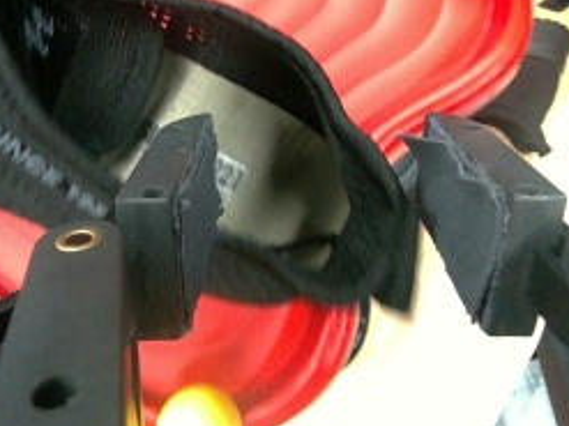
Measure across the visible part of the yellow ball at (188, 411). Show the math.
Physical size ≈ 2.7 cm
Edge pixels: (162, 411), (238, 411)
Size in the image = 238 - 162 = 76 px
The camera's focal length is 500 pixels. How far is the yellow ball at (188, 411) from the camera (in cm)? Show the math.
Depth = focal length × physical size / size in the image = 500 × 2.7 / 76 = 17.8 cm
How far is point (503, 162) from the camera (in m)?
0.089
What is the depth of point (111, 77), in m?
0.186
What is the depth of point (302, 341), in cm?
20.5
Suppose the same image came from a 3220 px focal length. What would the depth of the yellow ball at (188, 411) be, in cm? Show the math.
Depth = focal length × physical size / size in the image = 3220 × 2.7 / 76 = 114.4 cm
